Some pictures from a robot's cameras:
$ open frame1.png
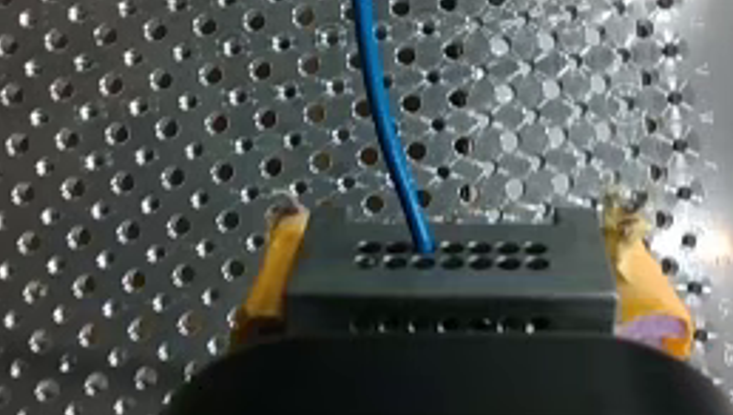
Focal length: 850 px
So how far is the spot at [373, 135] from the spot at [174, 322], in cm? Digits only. 11.3
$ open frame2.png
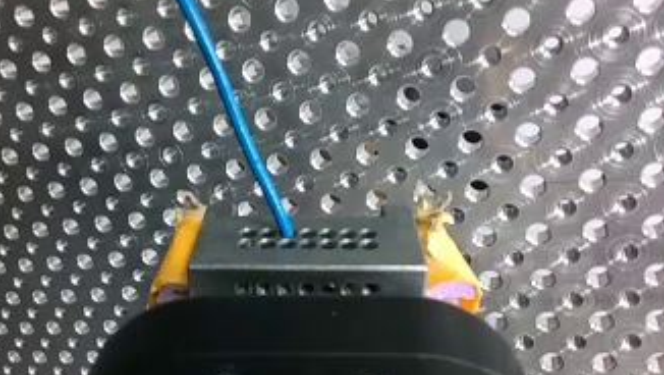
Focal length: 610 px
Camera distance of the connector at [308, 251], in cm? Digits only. 11.3
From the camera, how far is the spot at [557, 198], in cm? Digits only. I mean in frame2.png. 23.4
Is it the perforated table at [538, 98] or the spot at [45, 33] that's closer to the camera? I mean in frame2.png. perforated table at [538, 98]
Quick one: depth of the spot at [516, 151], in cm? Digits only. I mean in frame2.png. 23.1
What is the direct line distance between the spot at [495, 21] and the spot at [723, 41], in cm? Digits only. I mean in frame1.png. 9.7
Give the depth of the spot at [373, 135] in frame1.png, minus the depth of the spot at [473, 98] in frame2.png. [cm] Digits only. 12.8
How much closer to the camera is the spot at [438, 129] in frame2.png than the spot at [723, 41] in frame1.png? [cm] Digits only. 11.1
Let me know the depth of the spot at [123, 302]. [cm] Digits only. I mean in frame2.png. 31.8
